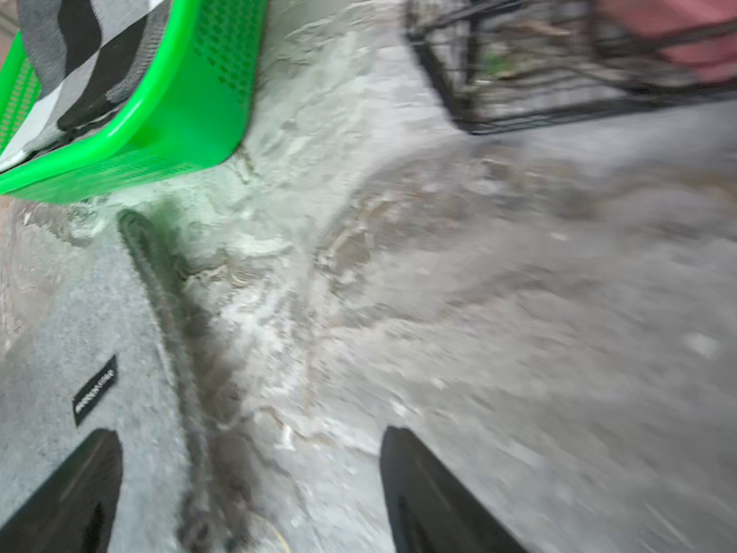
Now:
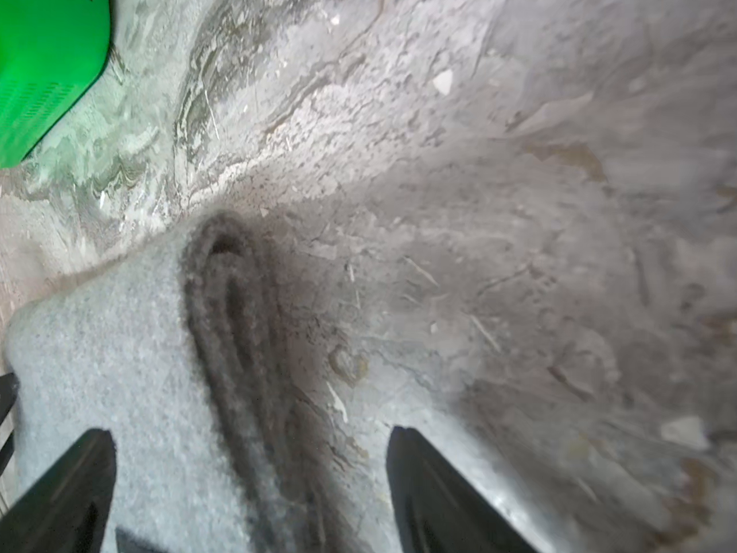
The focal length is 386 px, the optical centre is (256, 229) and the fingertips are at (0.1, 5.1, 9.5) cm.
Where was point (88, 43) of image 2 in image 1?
[224, 137]
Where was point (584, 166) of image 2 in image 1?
out of view
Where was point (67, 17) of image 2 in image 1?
[220, 114]
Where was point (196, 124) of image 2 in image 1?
[349, 260]
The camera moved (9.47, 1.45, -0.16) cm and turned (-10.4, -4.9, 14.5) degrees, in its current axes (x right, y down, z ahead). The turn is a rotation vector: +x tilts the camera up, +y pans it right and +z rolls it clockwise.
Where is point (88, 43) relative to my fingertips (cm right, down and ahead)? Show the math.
Same point in image 1: (224, 137)
Lens distortion: small
Corrected for the turn = (224, 137) rotated by (10.4, 4.9, -14.5) degrees = (224, 68)
Parallax in x = 224 - 88 = 136 px
Pixels from centre = 224 - 256 = -32 px
Depth = (focal length * move right - pixels from centre * move ahead) / parallax = (386 * 9.47 - (-32) * (-0.16)) / 136 = (3655.42 - 5.12) / 136 = 3650.3 / 136 = 26.8 cm
Right of the camera ~ -11.7 cm
Down from the camera ~ -12.1 cm
From the fingertips = (right, down, depth) - fingertips = (-11.7, -12.1, 26.8) - (0.1, 5.1, 9.5) = (-11.8, -17.2, 17.3) cm
Between the fingers? no
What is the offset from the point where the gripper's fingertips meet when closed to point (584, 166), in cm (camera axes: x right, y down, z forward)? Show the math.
Same point in image 1: out of view, so can't triangulate
Depth ~ 8.5 cm
Right of the camera = (x - centre x) * depth / focal length = (584 - 256) * 8.5 / 386 = 7.2 cm
Down from the camera = (y - centre y) * depth / focal length = (166 - 229) * 8.5 / 386 = -1.4 cm
From the fingertips = (right, down, depth) - fingertips = (7.2, -1.4, 8.5) - (0.1, 5.1, 9.5) = (7.1, -6.5, -1.0) cm
Between the fingers? no
